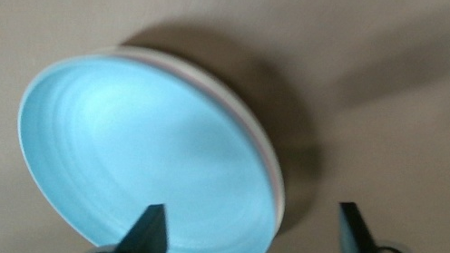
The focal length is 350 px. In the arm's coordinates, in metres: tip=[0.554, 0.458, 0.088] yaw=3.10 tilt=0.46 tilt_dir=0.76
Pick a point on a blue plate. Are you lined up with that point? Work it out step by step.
Blue plate: at (122, 135)
Spot straight below the gripper: (298, 125)
Offset right in the picture ≈ -0.122 m
Offset up in the picture ≈ -0.016 m
Picture right, in the arm's axes = (cos(yaw), sin(yaw)) = (cos(3.10), sin(3.10)) = (-0.999, 0.042)
Picture up, in the arm's axes = (-sin(yaw), cos(yaw)) = (-0.042, -0.999)
Move = offset right × picture right + offset up × picture up = -0.122 × (-0.999, 0.042) + (-0.016) × (-0.042, -0.999) = (0.123, 0.011) m
New position = tip + move = (0.554, 0.458) + (0.123, 0.011) = (0.677, 0.469) m
Length of the move = √(0.123² + 0.011²) = 0.123 m
Lined up (within 0.02 m)? 0.123 ≥ 0.02, so no
